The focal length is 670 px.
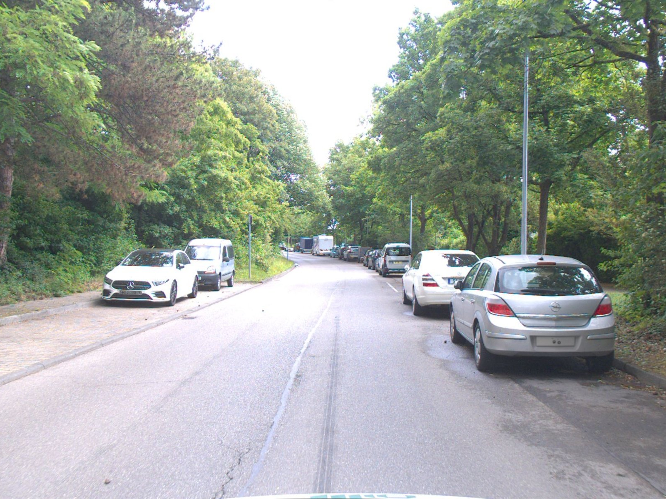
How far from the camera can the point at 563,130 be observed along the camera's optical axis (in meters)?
21.0

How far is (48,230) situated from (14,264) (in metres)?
2.25

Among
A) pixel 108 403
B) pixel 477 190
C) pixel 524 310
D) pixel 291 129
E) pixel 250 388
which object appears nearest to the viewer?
pixel 108 403

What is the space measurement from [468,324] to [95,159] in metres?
15.8

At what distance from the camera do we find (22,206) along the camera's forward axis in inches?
776

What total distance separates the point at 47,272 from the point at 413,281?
1127cm

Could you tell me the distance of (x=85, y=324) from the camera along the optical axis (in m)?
13.0

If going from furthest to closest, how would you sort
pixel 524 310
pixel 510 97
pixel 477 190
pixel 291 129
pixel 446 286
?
pixel 291 129
pixel 477 190
pixel 510 97
pixel 446 286
pixel 524 310

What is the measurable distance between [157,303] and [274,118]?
44.3m

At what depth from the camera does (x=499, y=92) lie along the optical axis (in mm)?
20463

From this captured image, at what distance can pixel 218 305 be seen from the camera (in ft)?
60.4

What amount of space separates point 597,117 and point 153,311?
1309cm

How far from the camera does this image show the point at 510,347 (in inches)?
326

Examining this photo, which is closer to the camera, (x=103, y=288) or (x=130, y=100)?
(x=130, y=100)

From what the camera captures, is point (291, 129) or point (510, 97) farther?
point (291, 129)

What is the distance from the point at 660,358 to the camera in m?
8.62

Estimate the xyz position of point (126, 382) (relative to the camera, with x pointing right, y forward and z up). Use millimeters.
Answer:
(-2362, 7678, -1447)

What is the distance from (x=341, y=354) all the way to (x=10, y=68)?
7.85m

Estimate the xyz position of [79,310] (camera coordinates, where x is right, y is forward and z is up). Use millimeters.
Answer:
(-5903, 15611, -1350)

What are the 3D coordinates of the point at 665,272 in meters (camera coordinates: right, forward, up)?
(4.85, 9.83, -0.32)

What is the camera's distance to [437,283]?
1516 centimetres

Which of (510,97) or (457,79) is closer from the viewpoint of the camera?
(457,79)

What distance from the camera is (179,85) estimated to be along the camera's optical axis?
15525mm
